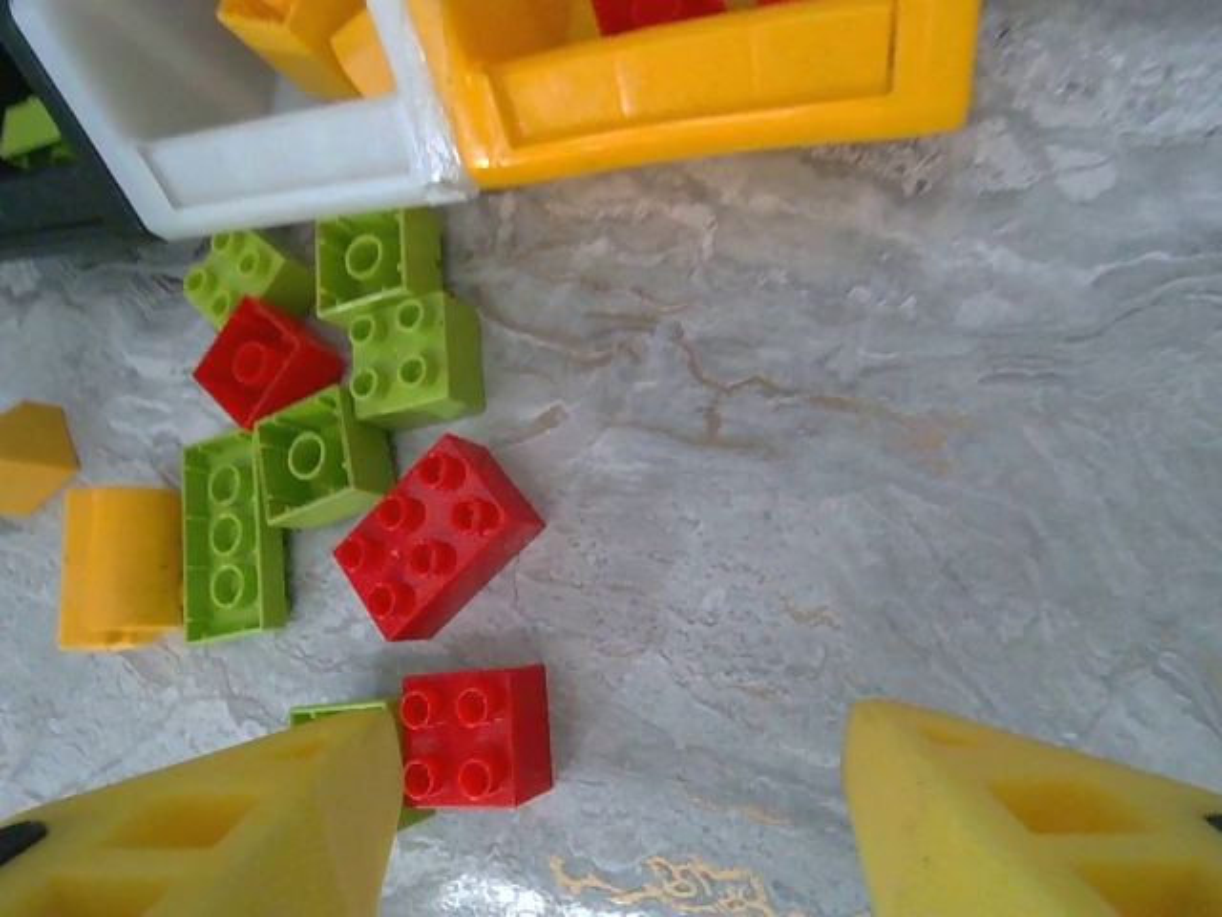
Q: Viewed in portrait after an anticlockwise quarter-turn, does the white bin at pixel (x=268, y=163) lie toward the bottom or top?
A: bottom
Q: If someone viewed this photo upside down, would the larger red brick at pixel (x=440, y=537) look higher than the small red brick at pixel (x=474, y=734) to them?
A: no
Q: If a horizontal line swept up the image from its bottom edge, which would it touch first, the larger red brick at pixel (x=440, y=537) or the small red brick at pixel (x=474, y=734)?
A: the small red brick
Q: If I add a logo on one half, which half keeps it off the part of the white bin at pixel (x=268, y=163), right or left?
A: right
